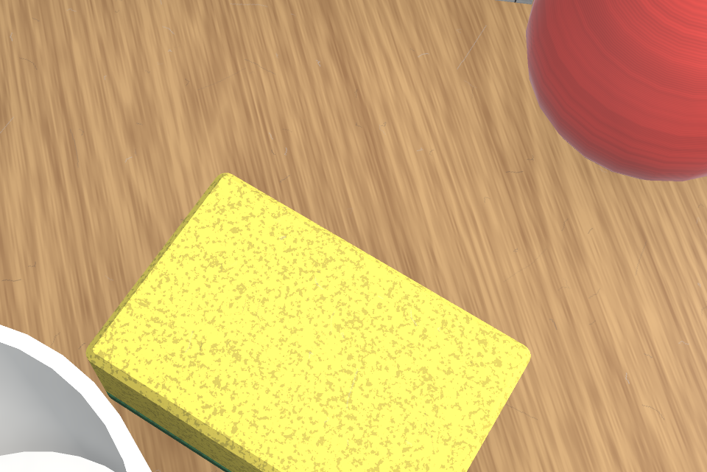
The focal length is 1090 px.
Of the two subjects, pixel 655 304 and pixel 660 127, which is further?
pixel 655 304

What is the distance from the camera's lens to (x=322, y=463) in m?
0.259

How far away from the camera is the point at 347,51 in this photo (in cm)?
34.9

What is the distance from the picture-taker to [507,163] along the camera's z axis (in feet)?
1.103

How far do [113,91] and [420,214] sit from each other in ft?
0.339

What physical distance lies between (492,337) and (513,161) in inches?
3.18

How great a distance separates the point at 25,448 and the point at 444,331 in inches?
4.47

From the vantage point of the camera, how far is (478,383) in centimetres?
26.9

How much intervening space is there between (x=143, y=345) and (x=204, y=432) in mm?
27

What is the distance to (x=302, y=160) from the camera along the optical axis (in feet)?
1.092

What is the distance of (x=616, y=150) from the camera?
29.8 cm

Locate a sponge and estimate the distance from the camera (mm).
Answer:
(300, 349), 270 mm

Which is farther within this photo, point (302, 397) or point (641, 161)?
point (641, 161)

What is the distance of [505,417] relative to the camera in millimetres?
303

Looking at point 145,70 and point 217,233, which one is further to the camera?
point 145,70

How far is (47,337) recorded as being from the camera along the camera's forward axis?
306 millimetres

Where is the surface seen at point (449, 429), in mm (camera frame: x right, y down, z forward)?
(23, 47, 264)

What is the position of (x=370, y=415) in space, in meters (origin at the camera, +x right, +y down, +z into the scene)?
(0.004, 0.044, 0.264)
